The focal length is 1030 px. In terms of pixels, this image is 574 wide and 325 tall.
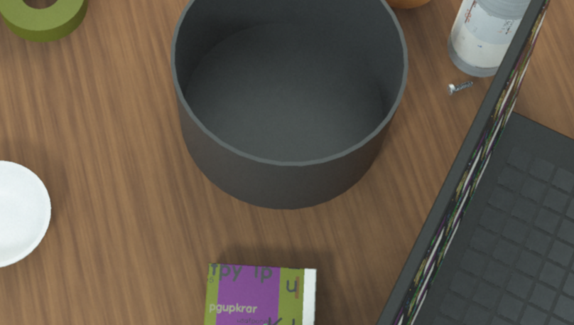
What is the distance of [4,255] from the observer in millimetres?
757

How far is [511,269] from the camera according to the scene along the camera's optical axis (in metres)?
0.77

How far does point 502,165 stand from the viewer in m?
0.80

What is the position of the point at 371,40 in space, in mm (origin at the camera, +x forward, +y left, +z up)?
(804, -66, 95)

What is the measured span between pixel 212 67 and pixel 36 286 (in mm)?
221

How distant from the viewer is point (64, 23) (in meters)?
0.82

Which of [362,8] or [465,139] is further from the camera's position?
[362,8]

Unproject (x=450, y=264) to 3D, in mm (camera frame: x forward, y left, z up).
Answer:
(767, -122, -76)

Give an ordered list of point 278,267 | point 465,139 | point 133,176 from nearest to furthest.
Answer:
point 465,139, point 278,267, point 133,176

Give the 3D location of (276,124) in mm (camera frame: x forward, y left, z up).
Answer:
(812, 8, 30)

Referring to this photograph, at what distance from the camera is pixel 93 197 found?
0.79 m

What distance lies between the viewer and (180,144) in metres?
0.81

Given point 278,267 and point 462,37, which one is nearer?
point 278,267

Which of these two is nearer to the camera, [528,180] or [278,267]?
[278,267]

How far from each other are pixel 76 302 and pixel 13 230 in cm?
7.4

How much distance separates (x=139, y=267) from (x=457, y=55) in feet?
1.00

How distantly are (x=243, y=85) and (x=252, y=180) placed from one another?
0.11m

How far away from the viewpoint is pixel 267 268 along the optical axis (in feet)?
2.44

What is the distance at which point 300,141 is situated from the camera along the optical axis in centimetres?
80.7

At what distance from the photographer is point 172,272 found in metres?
0.77

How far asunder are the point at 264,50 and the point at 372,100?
0.319 ft

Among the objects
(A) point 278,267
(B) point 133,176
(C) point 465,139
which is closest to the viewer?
(C) point 465,139

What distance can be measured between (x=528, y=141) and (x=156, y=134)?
11.53 inches
